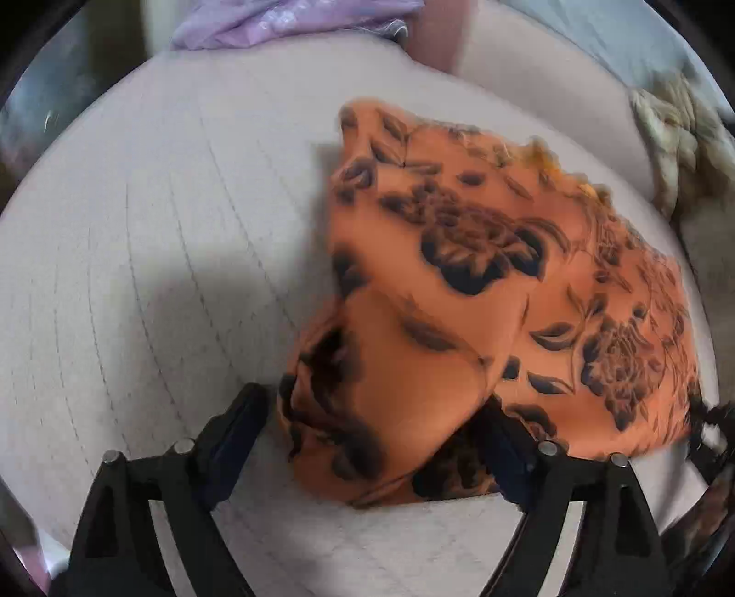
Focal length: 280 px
<question>Range to the point at (531, 123) (centimetres)? Digits only.</question>
<answer>32.6</answer>
<question>Range to the point at (407, 70) (centimetres)? Digits only.</question>
<answer>30.0</answer>
<question>Range to the point at (154, 319) (centimetres)? Digits only.</question>
<answer>11.1</answer>
<question>Range to the point at (224, 397) (centimetres)? Digits only.</question>
<answer>10.8</answer>
<question>Range to the point at (219, 173) (centimetres)? Digits only.</question>
<answer>15.5</answer>
<question>Range to the point at (262, 473) (centimetres)? Digits only.</question>
<answer>9.9</answer>
<question>Give the 3D distance separating the point at (145, 325) and the point at (407, 70). Answer in centimetres. Digits only.</question>
<answer>44.0</answer>
